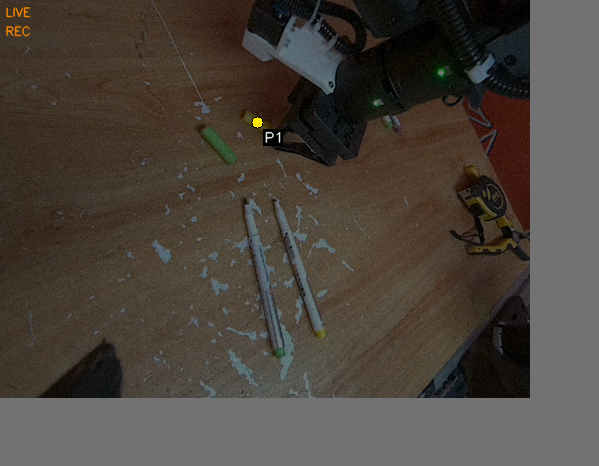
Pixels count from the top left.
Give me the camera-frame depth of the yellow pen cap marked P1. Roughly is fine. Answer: 388 mm
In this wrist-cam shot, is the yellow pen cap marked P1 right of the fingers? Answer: no
